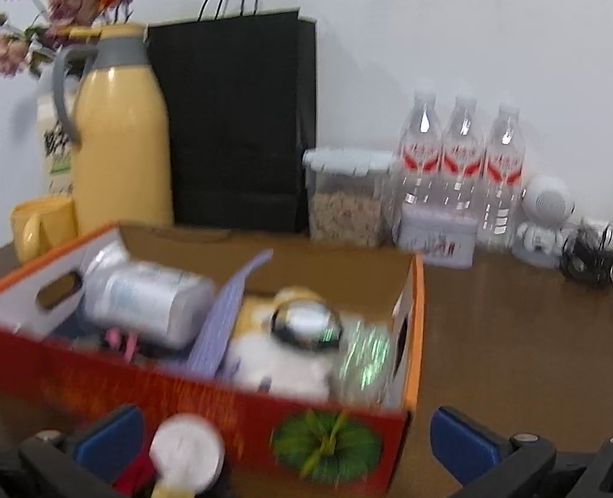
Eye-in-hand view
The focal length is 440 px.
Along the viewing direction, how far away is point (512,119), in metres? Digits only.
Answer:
0.579
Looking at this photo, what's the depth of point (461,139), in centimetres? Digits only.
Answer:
60.5
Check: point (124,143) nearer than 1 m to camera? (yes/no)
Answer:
yes
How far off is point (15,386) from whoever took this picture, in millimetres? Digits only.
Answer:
266
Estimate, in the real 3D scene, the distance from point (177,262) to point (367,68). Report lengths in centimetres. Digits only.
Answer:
41.3
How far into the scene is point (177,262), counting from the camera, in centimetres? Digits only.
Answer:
45.9
